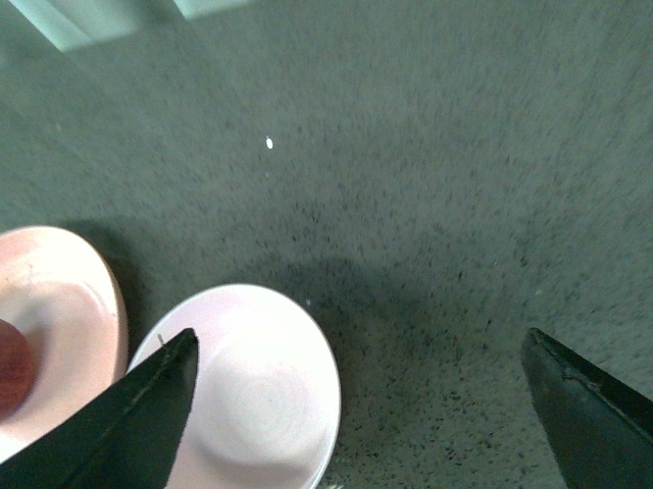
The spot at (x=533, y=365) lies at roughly 10 centimeters from the camera.
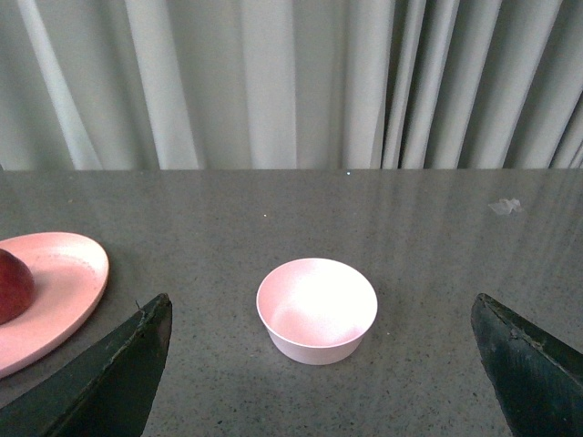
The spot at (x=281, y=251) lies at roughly 50 centimeters from the camera.
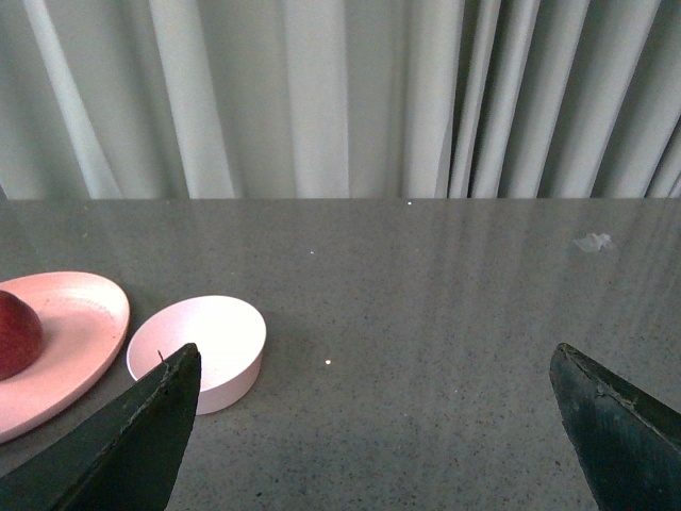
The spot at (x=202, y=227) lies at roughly 65 centimeters from the camera.
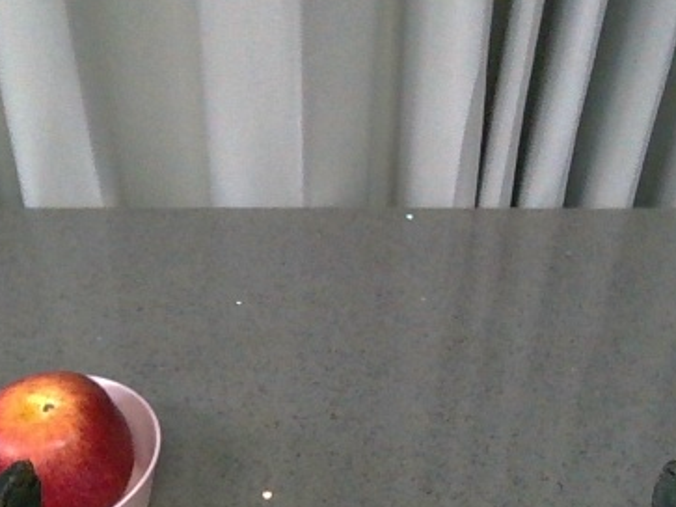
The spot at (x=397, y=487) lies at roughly 41 centimeters from the camera.
